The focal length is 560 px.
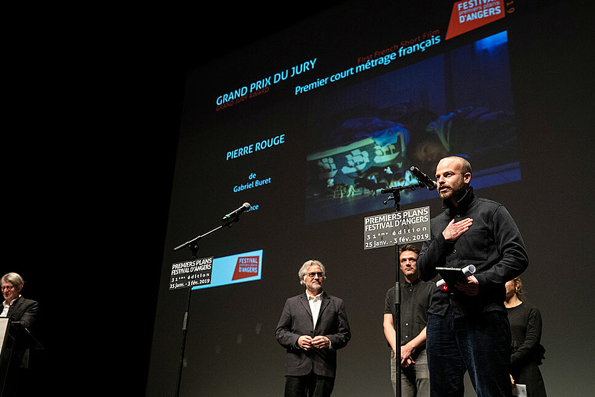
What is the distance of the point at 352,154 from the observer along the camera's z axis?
4884 mm

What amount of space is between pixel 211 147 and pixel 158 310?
186cm

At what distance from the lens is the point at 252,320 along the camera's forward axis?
5.14 m

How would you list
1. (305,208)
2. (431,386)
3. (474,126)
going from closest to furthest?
(431,386)
(474,126)
(305,208)

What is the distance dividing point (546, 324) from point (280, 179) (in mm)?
2643

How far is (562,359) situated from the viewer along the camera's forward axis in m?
3.59

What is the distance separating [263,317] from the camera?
200 inches

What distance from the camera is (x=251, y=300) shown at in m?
5.21

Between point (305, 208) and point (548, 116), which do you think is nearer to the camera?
point (548, 116)

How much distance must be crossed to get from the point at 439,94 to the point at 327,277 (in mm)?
1756

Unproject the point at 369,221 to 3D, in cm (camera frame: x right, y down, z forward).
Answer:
(35, 11, 274)

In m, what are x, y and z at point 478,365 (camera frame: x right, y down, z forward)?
(0.65, 0.60, 2.02)

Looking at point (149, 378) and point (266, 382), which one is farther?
point (149, 378)

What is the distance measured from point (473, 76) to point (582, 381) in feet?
7.54

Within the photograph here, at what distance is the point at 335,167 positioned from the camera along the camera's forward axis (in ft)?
16.3

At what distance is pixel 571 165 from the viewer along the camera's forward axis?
12.6 ft

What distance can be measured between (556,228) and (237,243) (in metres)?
2.89

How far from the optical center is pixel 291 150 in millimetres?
5401

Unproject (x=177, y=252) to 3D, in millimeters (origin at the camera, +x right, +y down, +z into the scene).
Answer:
(-1279, 580, 5963)

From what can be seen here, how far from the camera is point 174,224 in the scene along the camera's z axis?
616cm

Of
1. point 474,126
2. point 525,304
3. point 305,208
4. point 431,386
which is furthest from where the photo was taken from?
point 305,208

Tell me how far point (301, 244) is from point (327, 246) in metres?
0.28

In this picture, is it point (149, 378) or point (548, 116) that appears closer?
point (548, 116)
